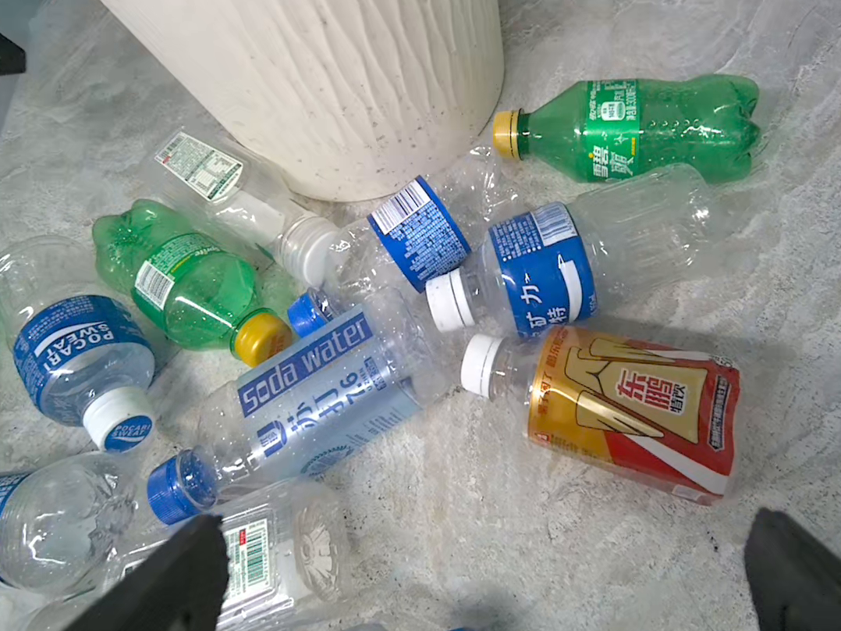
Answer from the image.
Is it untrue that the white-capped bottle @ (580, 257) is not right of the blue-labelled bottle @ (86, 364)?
yes
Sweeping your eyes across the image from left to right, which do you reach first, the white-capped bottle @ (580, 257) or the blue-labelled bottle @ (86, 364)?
the blue-labelled bottle
